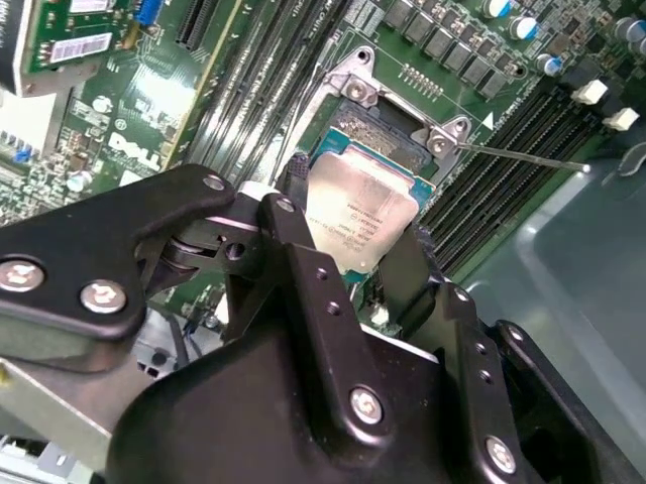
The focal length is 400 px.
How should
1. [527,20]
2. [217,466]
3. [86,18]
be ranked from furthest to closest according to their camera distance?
1. [527,20]
2. [86,18]
3. [217,466]

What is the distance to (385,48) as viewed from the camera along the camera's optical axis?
172 mm

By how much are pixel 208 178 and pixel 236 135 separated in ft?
0.31

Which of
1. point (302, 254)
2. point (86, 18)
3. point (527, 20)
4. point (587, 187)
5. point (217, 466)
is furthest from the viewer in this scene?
point (587, 187)

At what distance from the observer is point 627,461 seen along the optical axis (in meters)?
0.09

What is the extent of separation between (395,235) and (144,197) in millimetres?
94

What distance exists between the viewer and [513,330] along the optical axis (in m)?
0.12

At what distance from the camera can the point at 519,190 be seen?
202mm

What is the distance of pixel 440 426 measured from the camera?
75 millimetres

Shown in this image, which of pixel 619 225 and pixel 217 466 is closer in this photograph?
pixel 217 466

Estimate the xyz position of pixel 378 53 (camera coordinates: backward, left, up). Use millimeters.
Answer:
(-173, -25, 81)

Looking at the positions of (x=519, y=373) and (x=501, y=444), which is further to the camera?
(x=519, y=373)

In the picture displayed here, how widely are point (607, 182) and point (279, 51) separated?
16.2 cm

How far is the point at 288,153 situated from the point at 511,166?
109 millimetres

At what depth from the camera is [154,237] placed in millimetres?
83

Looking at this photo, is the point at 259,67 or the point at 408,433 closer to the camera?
the point at 408,433

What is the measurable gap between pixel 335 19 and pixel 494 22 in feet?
0.22

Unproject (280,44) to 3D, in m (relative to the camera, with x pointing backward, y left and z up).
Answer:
(-0.171, 0.018, 0.084)

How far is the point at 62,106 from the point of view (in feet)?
0.61

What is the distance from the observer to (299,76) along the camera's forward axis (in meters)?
0.18

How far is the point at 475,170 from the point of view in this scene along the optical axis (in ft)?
0.65

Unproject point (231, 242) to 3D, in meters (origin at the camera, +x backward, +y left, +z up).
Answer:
(-0.103, 0.023, -0.001)
